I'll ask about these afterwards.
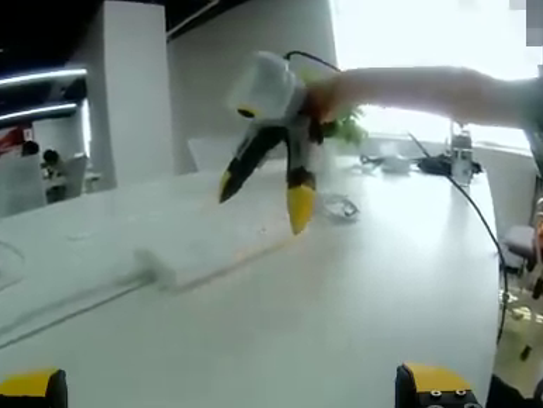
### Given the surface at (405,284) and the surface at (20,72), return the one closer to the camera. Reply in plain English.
The surface at (405,284) is in front.

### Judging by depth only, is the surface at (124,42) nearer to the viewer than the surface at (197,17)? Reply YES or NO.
YES

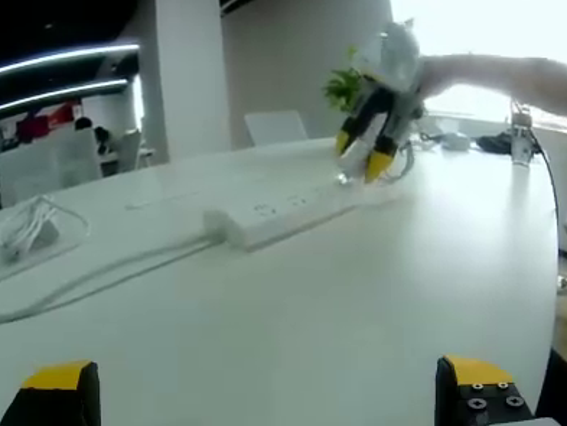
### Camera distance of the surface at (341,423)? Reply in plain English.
Close to 0.4 ft.

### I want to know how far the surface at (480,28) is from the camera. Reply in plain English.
5.1 ft.

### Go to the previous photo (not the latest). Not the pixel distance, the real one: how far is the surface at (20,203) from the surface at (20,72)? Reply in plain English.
Best guess: 11.4 ft.

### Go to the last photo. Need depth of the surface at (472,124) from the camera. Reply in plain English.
That's 5.0 ft.

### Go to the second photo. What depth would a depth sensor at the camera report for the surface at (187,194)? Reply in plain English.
Estimated at 1.8 ft.

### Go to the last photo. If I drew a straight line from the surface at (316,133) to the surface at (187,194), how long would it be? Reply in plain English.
About 8.3 ft, straight-line.

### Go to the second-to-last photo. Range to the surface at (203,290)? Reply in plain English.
That's 0.8 ft.

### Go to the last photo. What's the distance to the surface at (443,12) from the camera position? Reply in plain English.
It's about 5.6 ft away.

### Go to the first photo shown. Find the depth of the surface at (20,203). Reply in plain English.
Roughly 3.1 ft.

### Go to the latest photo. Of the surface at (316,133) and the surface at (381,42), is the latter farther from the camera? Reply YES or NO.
NO

